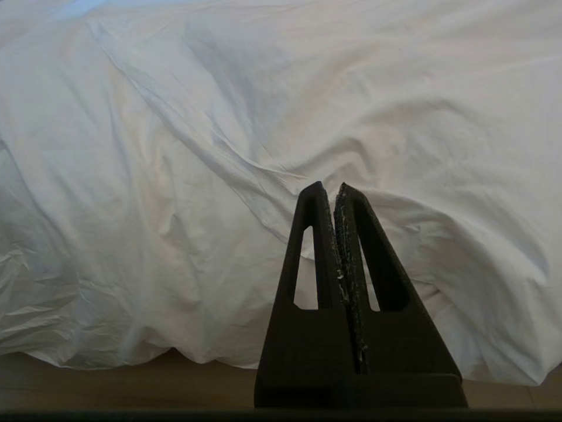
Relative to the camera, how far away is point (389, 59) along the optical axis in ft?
1.245

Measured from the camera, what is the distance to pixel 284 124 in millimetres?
380

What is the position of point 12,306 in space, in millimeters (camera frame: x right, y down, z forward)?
(-380, 135, 558)

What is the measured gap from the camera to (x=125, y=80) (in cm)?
48.0

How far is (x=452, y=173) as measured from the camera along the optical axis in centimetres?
33.2

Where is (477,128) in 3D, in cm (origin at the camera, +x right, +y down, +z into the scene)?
(17.7, -7.5, 32.8)

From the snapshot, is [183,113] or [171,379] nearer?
[183,113]

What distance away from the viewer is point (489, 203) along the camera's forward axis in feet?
1.039

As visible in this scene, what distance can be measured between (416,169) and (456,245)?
80mm

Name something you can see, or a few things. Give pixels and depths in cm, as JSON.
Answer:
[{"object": "duvet", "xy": [223, 147], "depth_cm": 41.1}]

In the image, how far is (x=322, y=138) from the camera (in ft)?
1.199

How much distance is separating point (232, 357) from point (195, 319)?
85mm

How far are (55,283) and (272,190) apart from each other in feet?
1.088

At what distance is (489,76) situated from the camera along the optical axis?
347 mm

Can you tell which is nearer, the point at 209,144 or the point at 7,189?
the point at 209,144

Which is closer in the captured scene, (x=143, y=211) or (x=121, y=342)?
(x=143, y=211)

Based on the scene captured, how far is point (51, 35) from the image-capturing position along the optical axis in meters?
0.562

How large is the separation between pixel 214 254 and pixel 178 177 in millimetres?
92
